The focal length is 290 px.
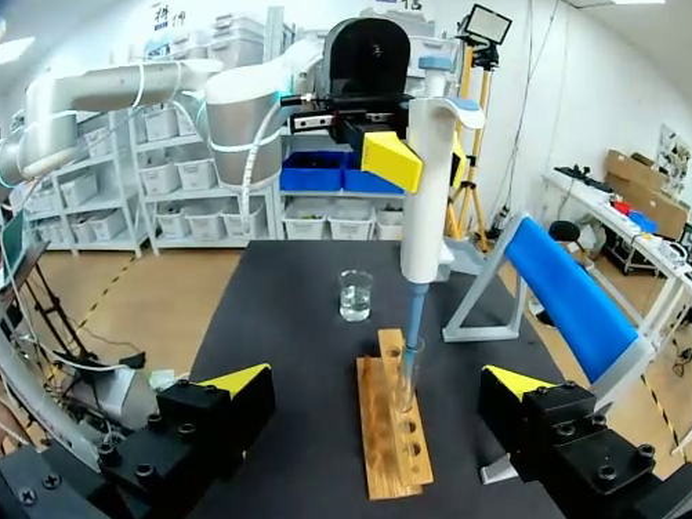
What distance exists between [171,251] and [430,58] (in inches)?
105.53

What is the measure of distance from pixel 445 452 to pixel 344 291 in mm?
329

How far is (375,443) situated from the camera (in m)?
0.34

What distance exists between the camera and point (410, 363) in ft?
0.86

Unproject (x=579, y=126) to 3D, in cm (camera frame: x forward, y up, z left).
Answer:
(197.5, 137.3, -226.5)

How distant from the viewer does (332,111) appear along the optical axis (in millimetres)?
206

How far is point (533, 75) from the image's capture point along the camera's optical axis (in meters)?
1.80

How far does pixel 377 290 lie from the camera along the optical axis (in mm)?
658

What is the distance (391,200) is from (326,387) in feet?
6.89

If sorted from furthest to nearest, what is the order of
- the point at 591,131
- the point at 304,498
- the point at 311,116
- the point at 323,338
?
the point at 591,131 > the point at 323,338 > the point at 304,498 > the point at 311,116

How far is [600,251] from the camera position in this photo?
7.691 ft

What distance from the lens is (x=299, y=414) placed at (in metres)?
0.40

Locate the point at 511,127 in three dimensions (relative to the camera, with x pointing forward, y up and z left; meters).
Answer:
(2.080, 1.189, -1.425)

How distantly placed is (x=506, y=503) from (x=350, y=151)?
242.5 cm

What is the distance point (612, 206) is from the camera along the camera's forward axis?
1393mm

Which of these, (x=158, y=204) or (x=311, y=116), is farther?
(x=158, y=204)

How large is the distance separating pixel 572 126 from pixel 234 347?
10.449ft

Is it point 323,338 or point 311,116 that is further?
point 323,338

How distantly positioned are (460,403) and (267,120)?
489 mm

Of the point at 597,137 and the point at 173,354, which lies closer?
the point at 173,354

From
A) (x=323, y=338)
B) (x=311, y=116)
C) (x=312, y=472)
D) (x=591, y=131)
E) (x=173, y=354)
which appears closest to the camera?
(x=311, y=116)

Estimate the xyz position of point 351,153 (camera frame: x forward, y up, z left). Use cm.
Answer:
(227.7, 86.2, -3.2)

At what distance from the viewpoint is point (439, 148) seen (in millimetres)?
143
